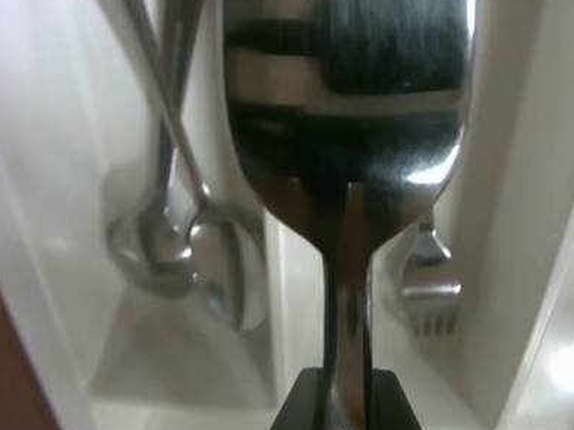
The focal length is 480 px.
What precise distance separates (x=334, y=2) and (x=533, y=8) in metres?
0.13

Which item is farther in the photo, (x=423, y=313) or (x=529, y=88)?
(x=423, y=313)

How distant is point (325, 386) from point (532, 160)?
0.14 metres

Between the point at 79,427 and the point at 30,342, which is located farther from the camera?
the point at 79,427

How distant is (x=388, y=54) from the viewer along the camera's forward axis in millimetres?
71

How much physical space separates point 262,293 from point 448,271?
0.09m

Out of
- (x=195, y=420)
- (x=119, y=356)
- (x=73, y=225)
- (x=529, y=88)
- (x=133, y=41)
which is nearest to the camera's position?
(x=529, y=88)

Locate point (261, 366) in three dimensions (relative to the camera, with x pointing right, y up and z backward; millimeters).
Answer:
(-12, -76, -241)

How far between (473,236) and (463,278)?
0.075 ft

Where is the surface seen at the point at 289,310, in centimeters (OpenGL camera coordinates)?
(0.1, -3.9, -19.6)

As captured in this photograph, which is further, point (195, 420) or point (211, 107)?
point (195, 420)

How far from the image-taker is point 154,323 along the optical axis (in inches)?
10.38

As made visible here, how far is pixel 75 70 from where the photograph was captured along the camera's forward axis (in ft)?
0.66

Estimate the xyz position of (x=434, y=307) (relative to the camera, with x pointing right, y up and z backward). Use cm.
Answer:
(7.3, -4.6, -22.9)

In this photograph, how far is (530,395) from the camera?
0.25 meters

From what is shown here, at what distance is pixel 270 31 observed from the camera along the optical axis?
0.07 meters

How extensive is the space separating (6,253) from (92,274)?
0.128 feet

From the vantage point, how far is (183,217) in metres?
0.23

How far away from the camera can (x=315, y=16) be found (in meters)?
0.07

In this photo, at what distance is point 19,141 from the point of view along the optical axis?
0.605 ft

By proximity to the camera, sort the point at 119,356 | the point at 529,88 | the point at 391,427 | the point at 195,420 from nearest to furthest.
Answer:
the point at 391,427
the point at 529,88
the point at 119,356
the point at 195,420

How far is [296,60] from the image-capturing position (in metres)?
0.07

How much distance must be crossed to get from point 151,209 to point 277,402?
0.11 m
